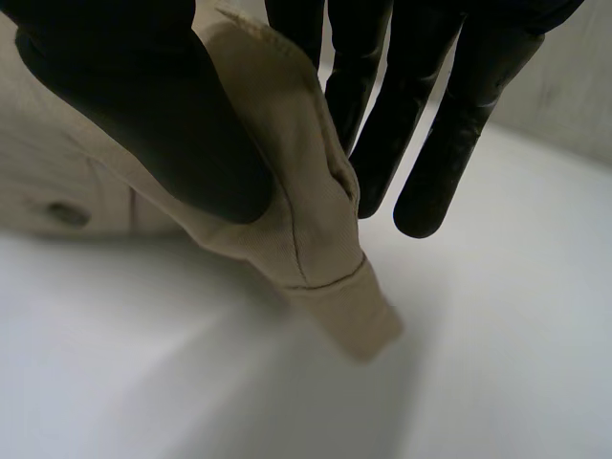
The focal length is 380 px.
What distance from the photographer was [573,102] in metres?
0.551

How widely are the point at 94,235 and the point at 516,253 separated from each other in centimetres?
45.3

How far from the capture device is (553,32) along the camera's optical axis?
0.537m

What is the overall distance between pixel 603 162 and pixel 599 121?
60 mm

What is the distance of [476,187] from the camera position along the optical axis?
50.9 cm

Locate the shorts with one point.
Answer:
(316,249)

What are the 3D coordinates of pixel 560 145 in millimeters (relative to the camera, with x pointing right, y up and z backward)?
(401, 125, -580)

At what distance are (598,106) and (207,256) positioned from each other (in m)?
0.583

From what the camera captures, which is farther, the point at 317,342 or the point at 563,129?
the point at 563,129

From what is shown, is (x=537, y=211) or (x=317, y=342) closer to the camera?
(x=317, y=342)

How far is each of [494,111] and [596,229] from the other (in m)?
0.244

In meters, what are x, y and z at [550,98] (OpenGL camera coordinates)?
(0.375, 0.193, -0.565)

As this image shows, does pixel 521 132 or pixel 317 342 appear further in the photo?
pixel 521 132

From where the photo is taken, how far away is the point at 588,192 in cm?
52.1

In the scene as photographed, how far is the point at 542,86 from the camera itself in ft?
1.854

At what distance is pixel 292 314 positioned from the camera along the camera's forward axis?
0.343 meters

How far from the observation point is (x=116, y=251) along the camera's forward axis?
0.358 metres

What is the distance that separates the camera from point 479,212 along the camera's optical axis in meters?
0.478
